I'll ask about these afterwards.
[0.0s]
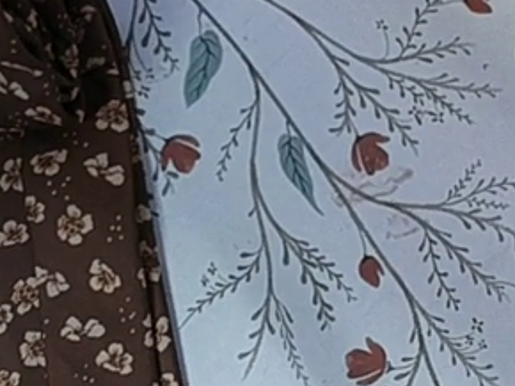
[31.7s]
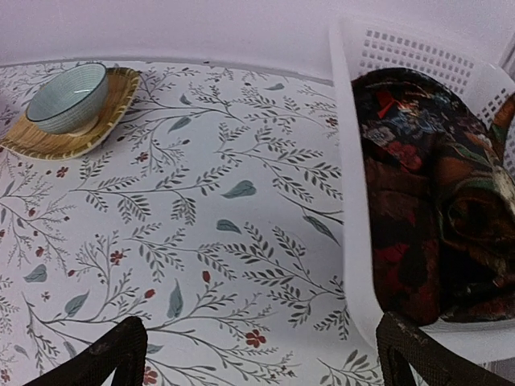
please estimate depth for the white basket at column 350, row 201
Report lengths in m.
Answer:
0.132
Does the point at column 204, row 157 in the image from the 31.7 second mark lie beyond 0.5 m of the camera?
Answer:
No.
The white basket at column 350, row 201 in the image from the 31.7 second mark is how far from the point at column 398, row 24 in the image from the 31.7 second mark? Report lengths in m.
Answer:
0.285
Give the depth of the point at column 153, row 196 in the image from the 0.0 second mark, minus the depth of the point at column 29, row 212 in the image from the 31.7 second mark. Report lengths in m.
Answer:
-0.067
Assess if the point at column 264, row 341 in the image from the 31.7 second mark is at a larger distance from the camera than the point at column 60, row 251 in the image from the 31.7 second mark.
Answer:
No.
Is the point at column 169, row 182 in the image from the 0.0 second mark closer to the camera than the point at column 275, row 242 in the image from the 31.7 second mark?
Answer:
Yes.
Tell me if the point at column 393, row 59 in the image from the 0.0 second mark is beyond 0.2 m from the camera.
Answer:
No.
